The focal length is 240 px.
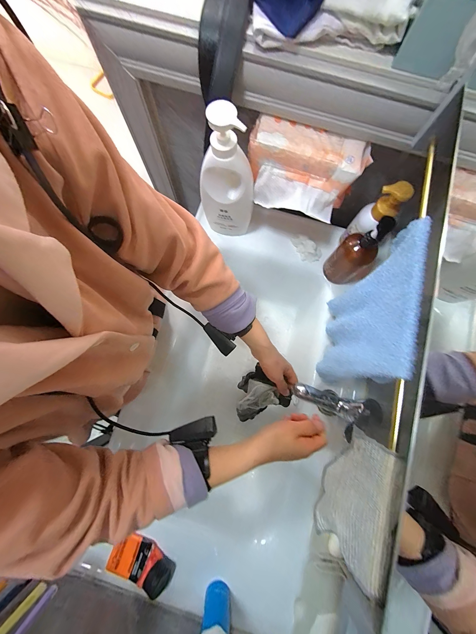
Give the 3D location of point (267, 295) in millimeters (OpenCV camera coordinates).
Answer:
(86, -62, 698)

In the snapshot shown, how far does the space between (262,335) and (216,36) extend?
0.49 metres

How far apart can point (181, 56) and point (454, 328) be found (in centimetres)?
86.1

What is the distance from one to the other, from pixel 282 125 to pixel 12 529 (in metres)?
0.65

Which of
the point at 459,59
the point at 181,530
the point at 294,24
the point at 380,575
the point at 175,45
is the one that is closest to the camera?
the point at 380,575

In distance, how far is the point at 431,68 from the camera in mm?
374

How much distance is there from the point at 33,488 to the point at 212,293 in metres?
0.29

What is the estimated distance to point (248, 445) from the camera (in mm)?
348

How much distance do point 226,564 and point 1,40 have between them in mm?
805

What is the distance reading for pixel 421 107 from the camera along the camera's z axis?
371mm

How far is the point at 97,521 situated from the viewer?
260 millimetres

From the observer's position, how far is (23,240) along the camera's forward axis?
5.93 inches

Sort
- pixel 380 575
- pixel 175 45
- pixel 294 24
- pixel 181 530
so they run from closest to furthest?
1. pixel 380 575
2. pixel 294 24
3. pixel 175 45
4. pixel 181 530

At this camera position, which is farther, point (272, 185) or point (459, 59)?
point (272, 185)

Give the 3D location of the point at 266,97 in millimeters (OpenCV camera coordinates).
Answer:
(51, -392, 422)

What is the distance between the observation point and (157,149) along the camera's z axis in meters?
0.59

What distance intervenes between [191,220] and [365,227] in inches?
15.41

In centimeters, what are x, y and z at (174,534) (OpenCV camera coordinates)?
(-14.6, 50.3, 54.8)

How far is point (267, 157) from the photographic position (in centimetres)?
46.5

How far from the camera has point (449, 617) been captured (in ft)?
0.94

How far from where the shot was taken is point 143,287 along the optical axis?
31.8cm

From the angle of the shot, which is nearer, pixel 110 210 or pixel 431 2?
pixel 110 210
